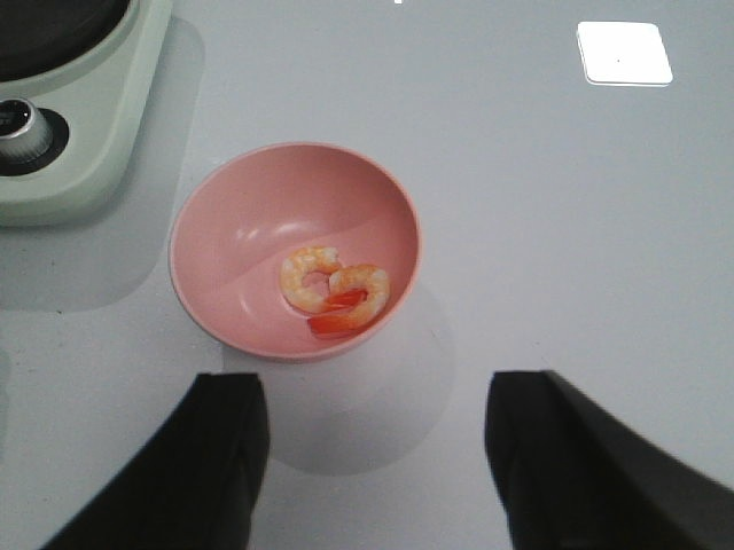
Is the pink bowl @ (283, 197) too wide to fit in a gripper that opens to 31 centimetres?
nope

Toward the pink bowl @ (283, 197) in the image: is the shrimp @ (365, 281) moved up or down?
up

